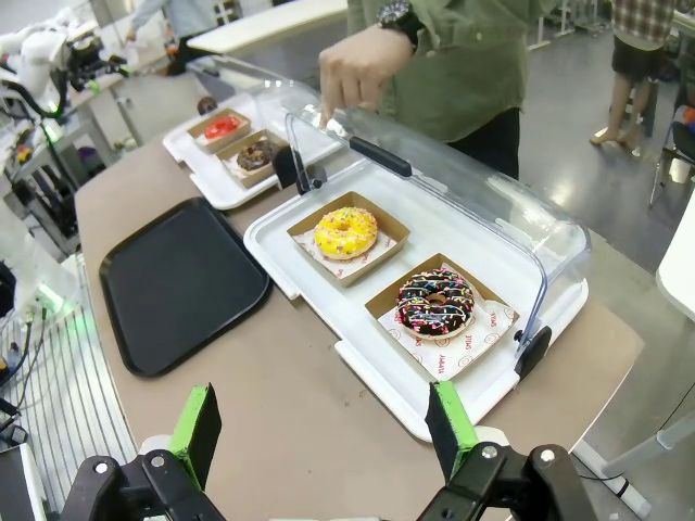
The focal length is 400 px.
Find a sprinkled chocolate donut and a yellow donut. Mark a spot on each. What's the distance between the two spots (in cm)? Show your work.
Sprinkled chocolate donut: pixel (436, 301), depth ~ 47.4 cm
Yellow donut: pixel (345, 232), depth ~ 54.7 cm
Difference across the image ~ 14.2 cm
Depth difference = 54.7 - 47.4 = 7.3 cm
Total distance = sqrt(difference across the image**2 + depth difference**2) = sqrt(14.2**2 + 7.3**2) = 16.0 cm
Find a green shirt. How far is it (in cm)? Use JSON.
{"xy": [467, 73], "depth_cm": 58.6}
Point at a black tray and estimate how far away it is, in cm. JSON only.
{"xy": [181, 281], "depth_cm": 62.5}
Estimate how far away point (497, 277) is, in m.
0.476
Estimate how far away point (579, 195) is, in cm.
149.5
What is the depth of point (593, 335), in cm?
40.1
